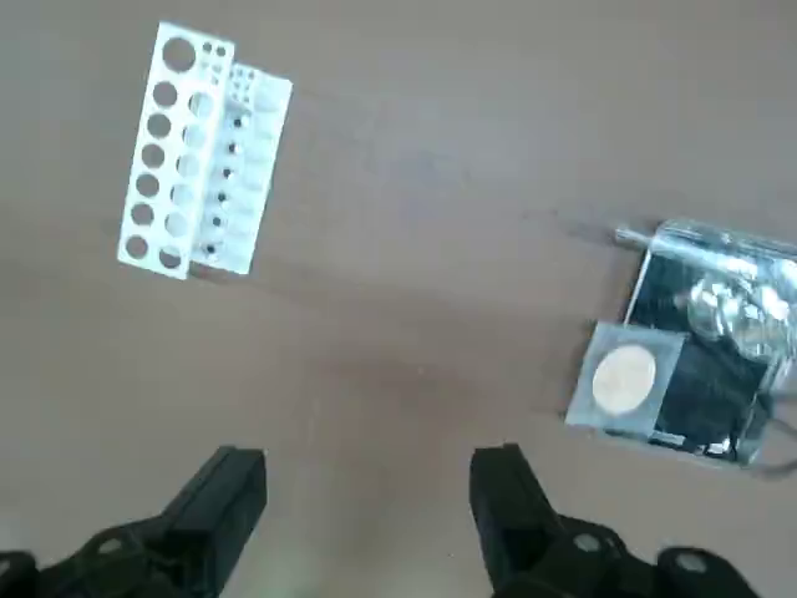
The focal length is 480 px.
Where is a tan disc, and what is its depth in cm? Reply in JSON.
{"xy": [624, 379], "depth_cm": 55.3}
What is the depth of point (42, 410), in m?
0.604
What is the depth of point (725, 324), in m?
0.557
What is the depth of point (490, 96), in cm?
51.8
